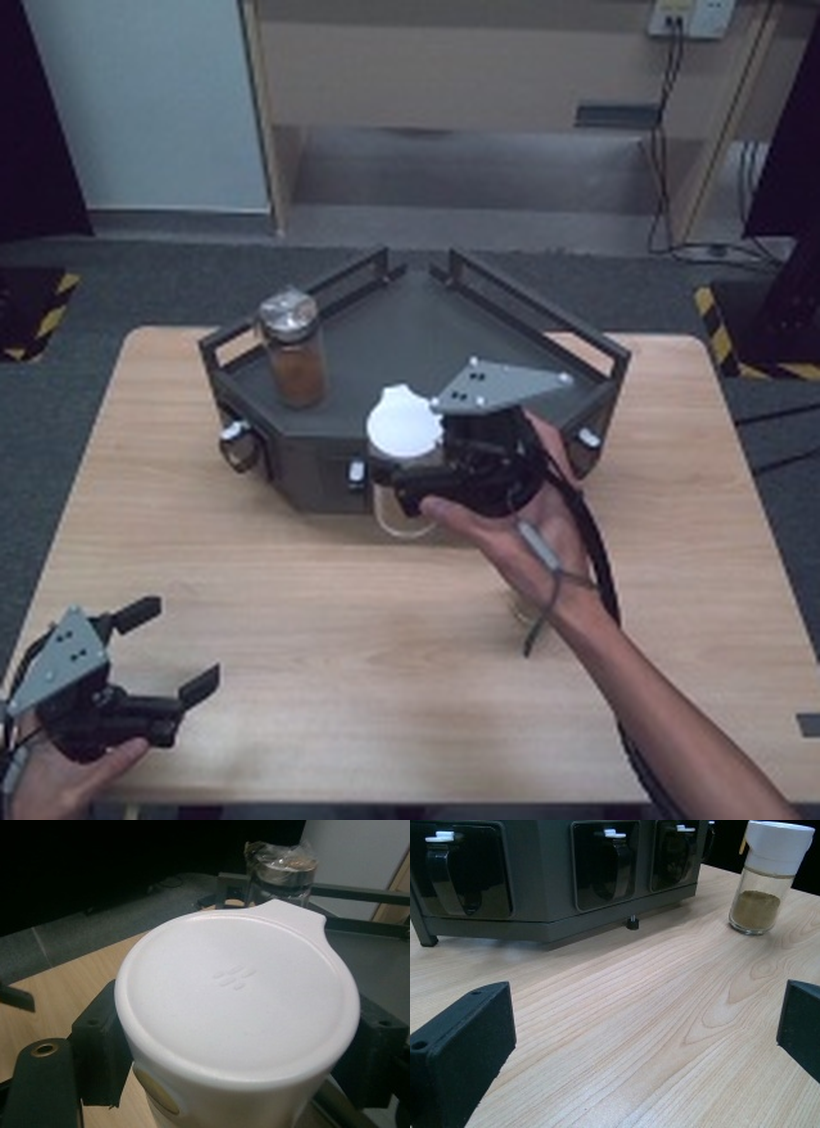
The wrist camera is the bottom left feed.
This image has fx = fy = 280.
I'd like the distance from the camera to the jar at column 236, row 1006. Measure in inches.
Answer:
2.9
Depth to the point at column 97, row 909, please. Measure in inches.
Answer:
72.0
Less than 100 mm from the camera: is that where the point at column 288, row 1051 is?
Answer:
yes
